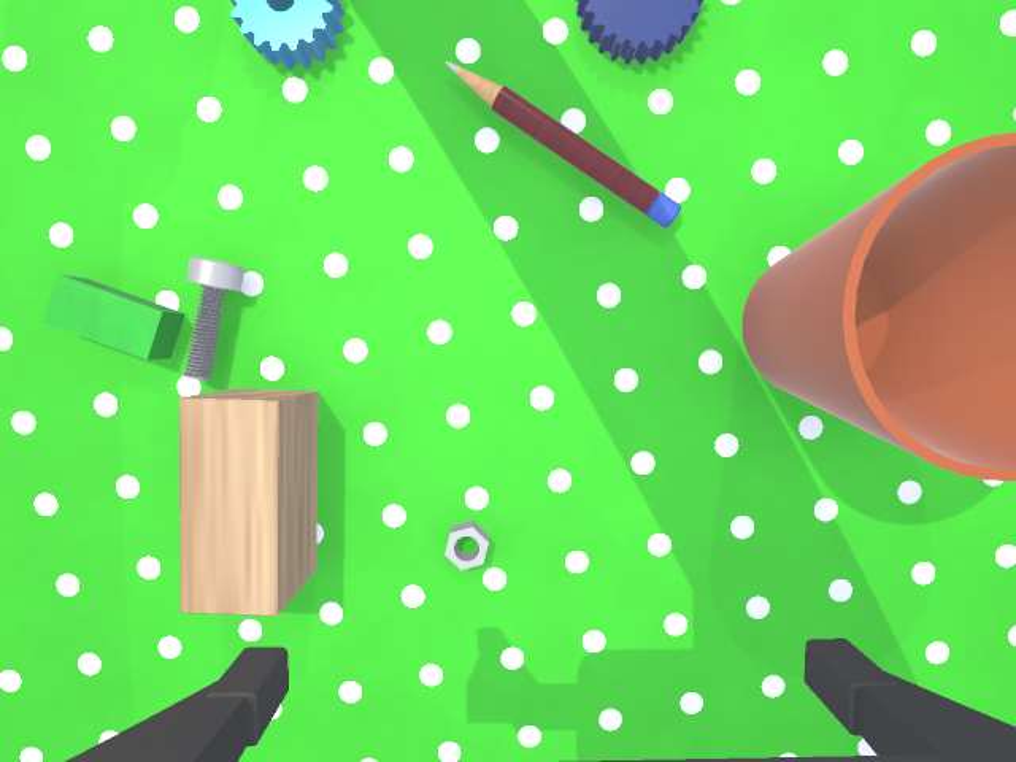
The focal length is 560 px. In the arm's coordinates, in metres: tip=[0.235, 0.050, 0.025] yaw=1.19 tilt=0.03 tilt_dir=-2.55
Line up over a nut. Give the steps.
Nut: at (464, 558)
Spot straight below the gripper: (528, 498)
Gap right in the picture ≈ -0.027 m
Gap up in the picture ≈ -0.022 m
Picture right, in the arm's axes = (cos(yaw), sin(yaw)) = (cos(1.19), sin(1.19)) = (0.372, 0.928)
Picture up, in the arm's axes = (-sin(yaw), cos(yaw)) = (-0.928, 0.372)
Move = gap right × picture right + gap up × picture up = -0.027 × (0.372, 0.928) + (-0.022) × (-0.928, 0.372) = (0.010, -0.033) m
New position = tip + move = (0.235, 0.050) + (0.010, -0.033) = (0.245, 0.017) m
Length of the move = √(0.010² + (-0.033)²) = 0.034 m
Lined up before the move (within 0.02 m)? 0.034 ≥ 0.02, so no
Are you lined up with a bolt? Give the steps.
Bolt: at (210, 315)
Spot straight below the gripper: (528, 498)
Gap right in the picture ≈ -0.122 m
Gap up in the picture ≈ 0.077 m
Picture right, in the arm's axes = (cos(yaw), sin(yaw)) = (cos(1.19), sin(1.19)) = (0.372, 0.928)
Picture up, in the arm's axes = (-sin(yaw), cos(yaw)) = (-0.928, 0.372)
Move = gap right × picture right + gap up × picture up = -0.122 × (0.372, 0.928) + 0.077 × (-0.928, 0.372) = (-0.117, -0.085) m
New position = tip + move = (0.235, 0.050) + (-0.117, -0.085) = (0.118, -0.035) m
Length of the move = √((-0.117)² + (-0.085)²) = 0.145 m
Lined up (within 0.02 m)? 0.145 ≥ 0.02, so no
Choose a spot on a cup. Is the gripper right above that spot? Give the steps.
Cup: at (907, 313)
Spot straight below the gripper: (528, 498)
Gap right in the picture ≈ 0.146 m
Gap up in the picture ≈ 0.075 m
Picture right, in the arm's axes = (cos(yaw), sin(yaw)) = (cos(1.19), sin(1.19)) = (0.372, 0.928)
Picture up, in the arm's axes = (-sin(yaw), cos(yaw)) = (-0.928, 0.372)
Move = gap right × picture right + gap up × picture up = 0.146 × (0.372, 0.928) + 0.075 × (-0.928, 0.372) = (-0.015, 0.163) m
New position = tip + move = (0.235, 0.050) + (-0.015, 0.163) = (0.220, 0.213) m
Length of the move = √((-0.015)² + 0.163²) = 0.164 m
Lined up (within 0.02 m)? 0.164 ≥ 0.02, so no
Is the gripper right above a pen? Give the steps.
Pen: at (572, 148)
Spot straight below the gripper: (528, 498)
Gap right in the picture ≈ 0.017 m
Gap up in the picture ≈ 0.139 m
Picture right, in the arm's axes = (cos(yaw), sin(yaw)) = (cos(1.19), sin(1.19)) = (0.372, 0.928)
Picture up, in the arm's axes = (-sin(yaw), cos(yaw)) = (-0.928, 0.372)
Move = gap right × picture right + gap up × picture up = 0.017 × (0.372, 0.928) + 0.139 × (-0.928, 0.372) = (-0.123, 0.067) m
New position = tip + move = (0.235, 0.050) + (-0.123, 0.067) = (0.112, 0.117) m
Length of the move = √((-0.123)² + 0.067²) = 0.140 m
Lined up (within 0.02 m)? 0.140 ≥ 0.02, so no
